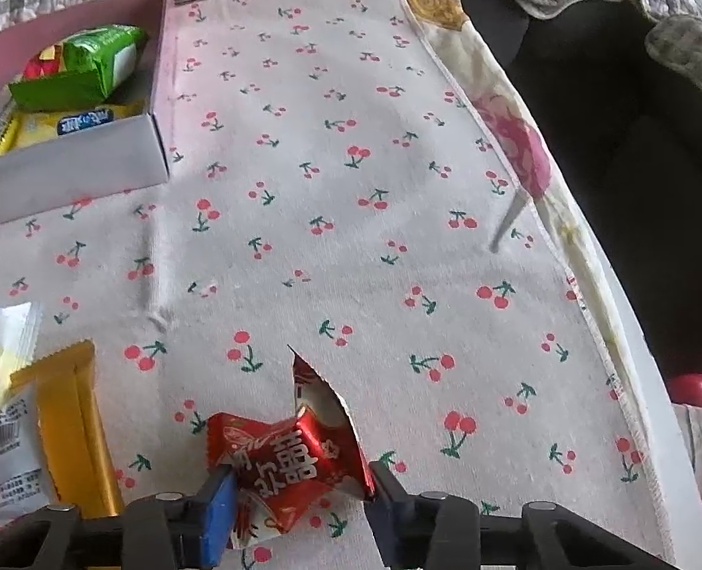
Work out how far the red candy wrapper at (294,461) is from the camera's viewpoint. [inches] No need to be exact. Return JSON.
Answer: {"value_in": 5}
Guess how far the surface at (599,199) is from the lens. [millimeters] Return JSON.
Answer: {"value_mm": 560}
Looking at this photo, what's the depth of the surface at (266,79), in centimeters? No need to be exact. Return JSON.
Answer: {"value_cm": 30}
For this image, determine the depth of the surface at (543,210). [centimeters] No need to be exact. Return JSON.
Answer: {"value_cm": 25}
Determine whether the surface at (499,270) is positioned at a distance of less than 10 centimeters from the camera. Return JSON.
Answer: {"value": false}
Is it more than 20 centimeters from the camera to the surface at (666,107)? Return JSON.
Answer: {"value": true}
